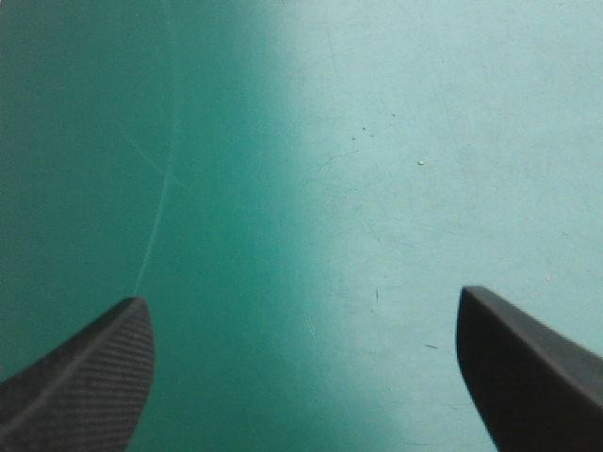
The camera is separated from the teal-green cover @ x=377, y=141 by 16.4 in.
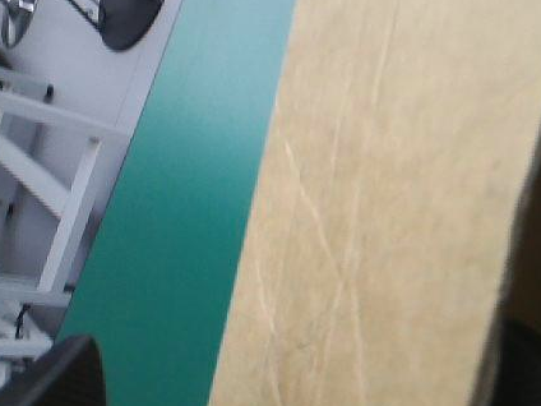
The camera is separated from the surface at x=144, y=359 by 19.2 in.
